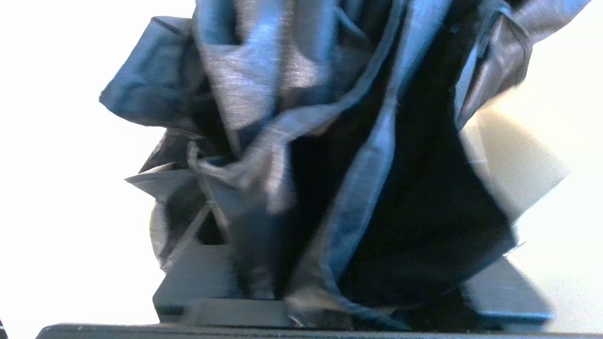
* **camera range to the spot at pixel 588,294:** 0.351 m
